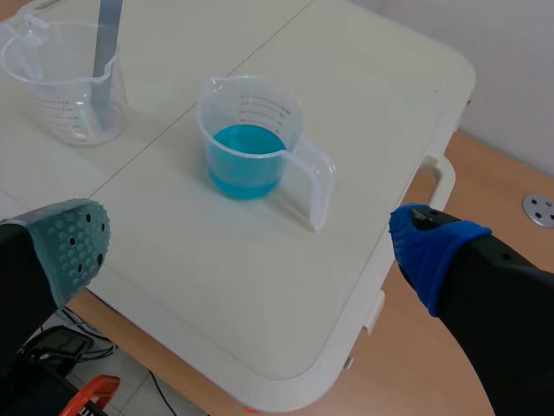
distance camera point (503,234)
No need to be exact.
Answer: 26 inches
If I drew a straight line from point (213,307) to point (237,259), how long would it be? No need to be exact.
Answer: 2 inches
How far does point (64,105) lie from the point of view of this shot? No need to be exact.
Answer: 12 inches
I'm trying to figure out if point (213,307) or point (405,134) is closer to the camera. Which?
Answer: point (213,307)
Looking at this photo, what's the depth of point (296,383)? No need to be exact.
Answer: 11 inches
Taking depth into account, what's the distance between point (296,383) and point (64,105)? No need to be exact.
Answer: 12 inches
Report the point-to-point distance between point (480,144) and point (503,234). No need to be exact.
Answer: 9 inches
